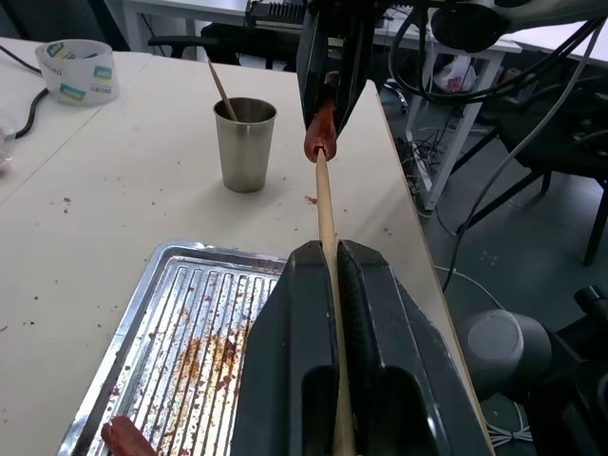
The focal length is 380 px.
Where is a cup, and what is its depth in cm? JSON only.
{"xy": [243, 140], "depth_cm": 37.0}
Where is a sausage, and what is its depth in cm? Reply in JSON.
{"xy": [121, 436], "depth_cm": 20.1}
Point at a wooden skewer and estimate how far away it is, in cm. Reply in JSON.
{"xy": [343, 431], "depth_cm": 6.6}
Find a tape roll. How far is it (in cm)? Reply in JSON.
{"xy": [79, 70], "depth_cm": 51.6}
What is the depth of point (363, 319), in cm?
6.6
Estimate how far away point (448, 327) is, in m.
0.305
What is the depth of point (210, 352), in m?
0.253
